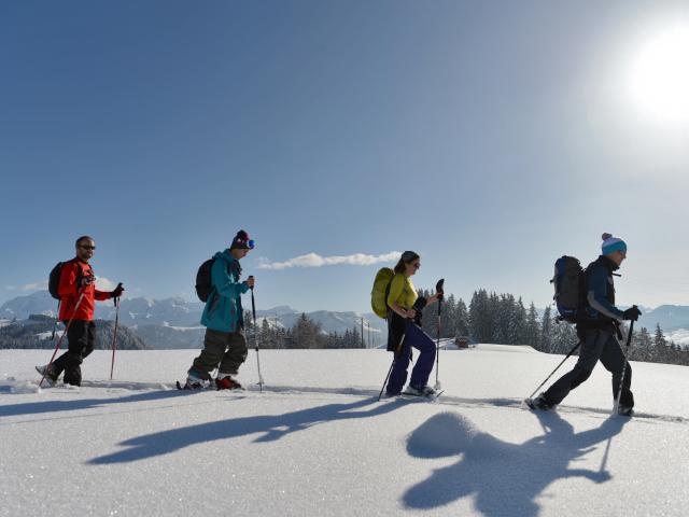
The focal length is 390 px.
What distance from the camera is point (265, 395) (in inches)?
192

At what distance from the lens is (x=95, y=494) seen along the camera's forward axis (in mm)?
2008

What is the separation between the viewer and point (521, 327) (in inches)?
2908

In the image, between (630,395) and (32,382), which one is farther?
(32,382)

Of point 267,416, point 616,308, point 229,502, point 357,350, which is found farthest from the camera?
point 357,350

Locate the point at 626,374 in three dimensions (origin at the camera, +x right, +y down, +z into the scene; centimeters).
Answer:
(344, 141, 475)

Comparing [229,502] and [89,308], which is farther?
[89,308]

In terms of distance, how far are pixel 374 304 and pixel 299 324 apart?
65.9 metres

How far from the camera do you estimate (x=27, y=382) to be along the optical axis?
5.10m

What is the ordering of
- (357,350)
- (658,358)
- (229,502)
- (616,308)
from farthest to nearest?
(658,358) → (357,350) → (616,308) → (229,502)

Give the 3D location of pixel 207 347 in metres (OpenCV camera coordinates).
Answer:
(-1.88, 1.22, 5.33)

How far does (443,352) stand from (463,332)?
6251 centimetres

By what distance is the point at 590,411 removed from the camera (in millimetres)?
4691

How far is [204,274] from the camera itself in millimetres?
5449

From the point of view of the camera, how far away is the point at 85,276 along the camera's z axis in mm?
5676

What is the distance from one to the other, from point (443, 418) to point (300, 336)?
65423 mm

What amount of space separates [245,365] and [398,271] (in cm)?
465

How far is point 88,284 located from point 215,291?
77.1 inches

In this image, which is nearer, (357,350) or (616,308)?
(616,308)

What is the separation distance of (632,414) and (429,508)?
388 cm

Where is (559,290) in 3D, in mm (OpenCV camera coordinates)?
(2747, 406, 4969)

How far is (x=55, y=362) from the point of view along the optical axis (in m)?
5.39

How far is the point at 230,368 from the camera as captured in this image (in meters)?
5.49
